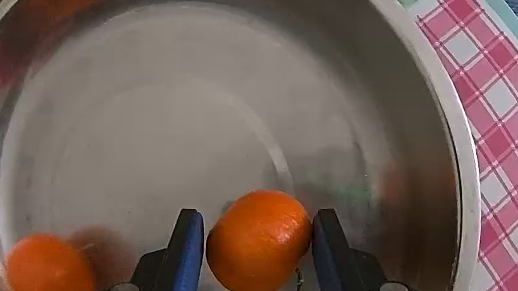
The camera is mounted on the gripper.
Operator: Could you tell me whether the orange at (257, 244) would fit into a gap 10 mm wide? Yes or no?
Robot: no
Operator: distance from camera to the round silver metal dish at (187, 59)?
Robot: ~160 mm
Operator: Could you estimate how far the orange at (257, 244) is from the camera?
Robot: ~113 mm
